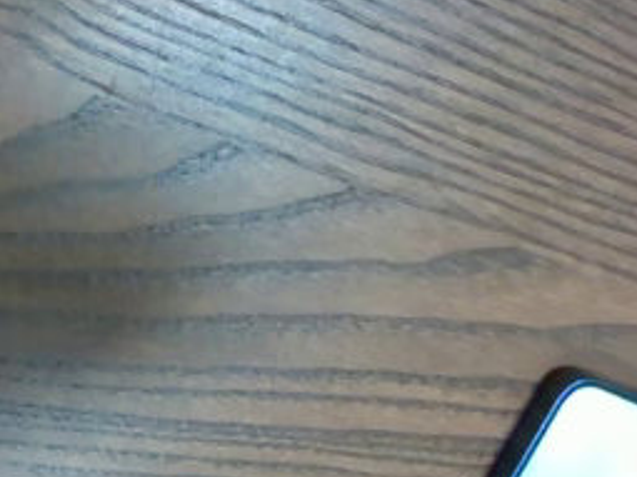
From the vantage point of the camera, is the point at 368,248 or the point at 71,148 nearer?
the point at 71,148

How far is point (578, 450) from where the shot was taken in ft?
0.784

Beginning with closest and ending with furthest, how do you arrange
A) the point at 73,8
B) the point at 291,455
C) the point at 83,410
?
the point at 73,8 → the point at 83,410 → the point at 291,455

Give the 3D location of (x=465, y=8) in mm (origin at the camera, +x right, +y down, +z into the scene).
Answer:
(32, -53, 203)

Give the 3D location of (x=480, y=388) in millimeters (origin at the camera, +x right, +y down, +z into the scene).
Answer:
(42, 41, 231)

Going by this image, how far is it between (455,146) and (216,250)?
0.064 metres

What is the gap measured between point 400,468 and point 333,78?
107 millimetres

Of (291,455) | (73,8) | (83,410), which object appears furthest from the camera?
(291,455)

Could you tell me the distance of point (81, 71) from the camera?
172 millimetres

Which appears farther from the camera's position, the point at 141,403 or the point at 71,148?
the point at 141,403

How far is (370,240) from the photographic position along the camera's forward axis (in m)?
0.208

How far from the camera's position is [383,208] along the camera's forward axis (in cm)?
20.7

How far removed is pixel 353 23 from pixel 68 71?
6.6cm

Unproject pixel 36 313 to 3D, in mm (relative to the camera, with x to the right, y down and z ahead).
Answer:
(-66, 17, 181)

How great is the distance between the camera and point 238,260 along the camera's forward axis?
19.6 centimetres

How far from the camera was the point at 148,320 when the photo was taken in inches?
7.54

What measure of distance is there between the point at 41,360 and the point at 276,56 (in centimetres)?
8.9

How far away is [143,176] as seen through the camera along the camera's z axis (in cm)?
18.3

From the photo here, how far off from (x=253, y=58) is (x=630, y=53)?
9.7 cm

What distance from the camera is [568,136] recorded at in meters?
0.221

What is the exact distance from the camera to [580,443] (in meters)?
0.239

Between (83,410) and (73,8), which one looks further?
(83,410)

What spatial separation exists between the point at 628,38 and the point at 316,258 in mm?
93
